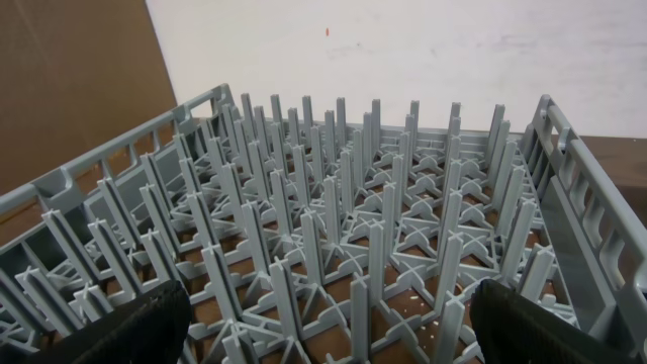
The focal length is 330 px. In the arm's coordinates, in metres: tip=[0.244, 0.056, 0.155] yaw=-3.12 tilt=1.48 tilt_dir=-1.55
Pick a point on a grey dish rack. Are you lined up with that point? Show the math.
Grey dish rack: pixel (354, 216)
Spot straight below the gripper: below the image
Offset right in the image ≈ 0.023 m
Offset up in the image ≈ 0.225 m
Image right, in the arm's axes = (cos(yaw), sin(yaw)) = (cos(-3.12), sin(-3.12)) = (-1.000, -0.022)
Image up, in the arm's axes = (-sin(yaw), cos(yaw)) = (0.022, -1.000)
Move = offset right * image right + offset up * image up = 0.023 * (-1.000, -0.022) + 0.225 * (0.022, -1.000) = (-0.018, -0.226) m
Goal = tip + move = (0.244, 0.056) + (-0.018, -0.226) = (0.226, -0.170) m
Length of the move = sqrt((-0.018)^2 + (-0.226)^2) = 0.227 m
Lined up (within 0.02 m)? 0.227 >= 0.02, so no
